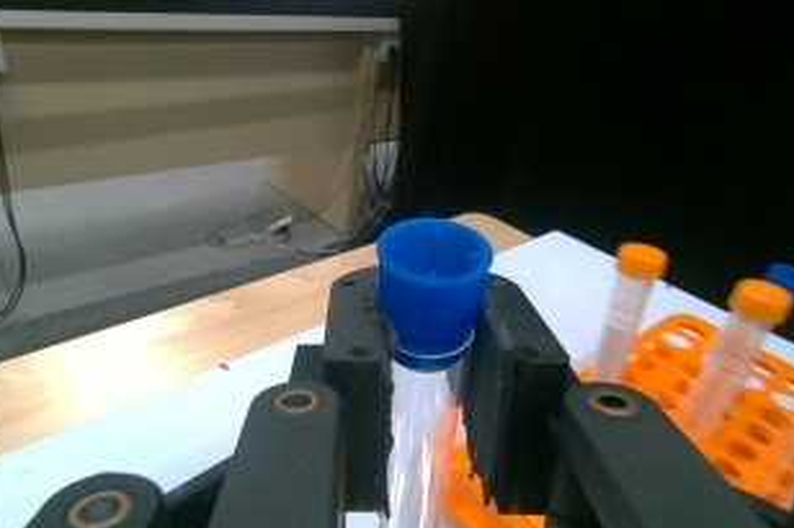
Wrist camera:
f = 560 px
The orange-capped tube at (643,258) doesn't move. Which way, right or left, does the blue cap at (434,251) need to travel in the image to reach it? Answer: Right
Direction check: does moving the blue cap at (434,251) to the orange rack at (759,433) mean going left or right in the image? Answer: Right
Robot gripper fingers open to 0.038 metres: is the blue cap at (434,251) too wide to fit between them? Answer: No
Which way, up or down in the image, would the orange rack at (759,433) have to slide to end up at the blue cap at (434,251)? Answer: Up
